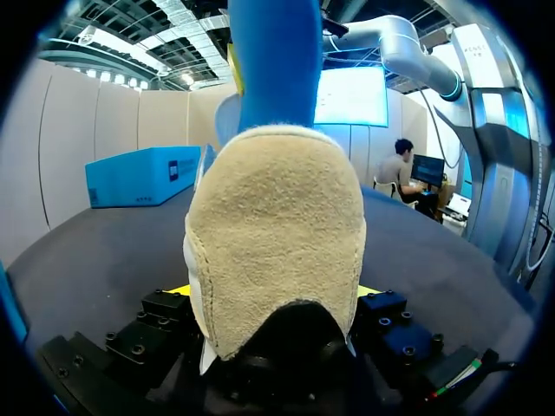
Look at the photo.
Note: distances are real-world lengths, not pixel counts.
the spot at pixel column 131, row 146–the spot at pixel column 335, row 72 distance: 2.66 meters
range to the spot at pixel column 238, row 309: 0.05 meters
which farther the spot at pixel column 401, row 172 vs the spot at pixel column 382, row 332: The spot at pixel column 401, row 172
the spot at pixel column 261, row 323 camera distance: 0.05 meters
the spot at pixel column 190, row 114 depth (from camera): 2.32 meters
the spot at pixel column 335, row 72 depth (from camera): 1.44 meters
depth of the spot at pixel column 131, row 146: 1.78 meters
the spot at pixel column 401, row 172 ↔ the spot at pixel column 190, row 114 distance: 2.96 meters
